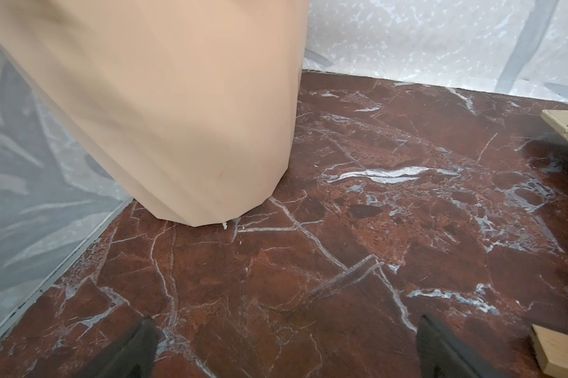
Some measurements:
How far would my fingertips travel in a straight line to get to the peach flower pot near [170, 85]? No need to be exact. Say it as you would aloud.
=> One hundred ten millimetres.
